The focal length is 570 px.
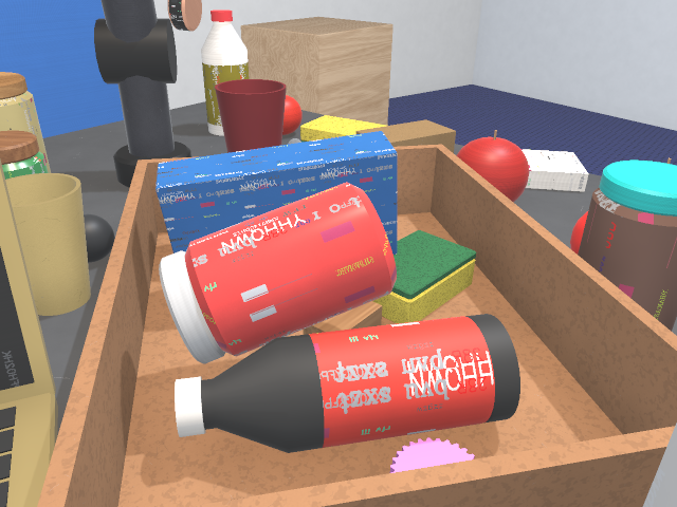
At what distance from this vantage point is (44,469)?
0.293 m

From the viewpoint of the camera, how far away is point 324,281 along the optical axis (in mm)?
304

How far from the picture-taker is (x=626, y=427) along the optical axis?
328mm

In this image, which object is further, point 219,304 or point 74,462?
point 219,304

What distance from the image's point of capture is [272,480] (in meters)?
0.300

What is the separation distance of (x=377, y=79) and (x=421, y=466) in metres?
2.757

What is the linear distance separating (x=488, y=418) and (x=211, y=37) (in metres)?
0.683

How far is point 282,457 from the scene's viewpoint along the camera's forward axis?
0.313 m

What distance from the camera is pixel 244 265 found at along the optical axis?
299 millimetres

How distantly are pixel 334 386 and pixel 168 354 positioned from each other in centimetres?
15.4

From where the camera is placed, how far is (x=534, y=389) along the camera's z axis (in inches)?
14.39

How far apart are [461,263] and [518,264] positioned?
0.141ft

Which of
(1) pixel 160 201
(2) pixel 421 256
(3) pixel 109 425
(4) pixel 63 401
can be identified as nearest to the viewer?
(3) pixel 109 425

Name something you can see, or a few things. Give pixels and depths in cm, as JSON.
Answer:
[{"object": "bottle", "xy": [221, 62], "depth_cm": 80.4}, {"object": "jar", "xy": [636, 233], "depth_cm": 36.6}, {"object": "cup", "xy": [251, 113], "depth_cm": 62.7}]

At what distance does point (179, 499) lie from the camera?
11.37 inches

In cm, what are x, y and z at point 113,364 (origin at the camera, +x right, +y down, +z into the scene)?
(-12.0, 6.0, 30.3)

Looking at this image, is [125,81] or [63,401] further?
[125,81]

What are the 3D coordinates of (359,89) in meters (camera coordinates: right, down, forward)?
(0.100, -0.801, 2.766)
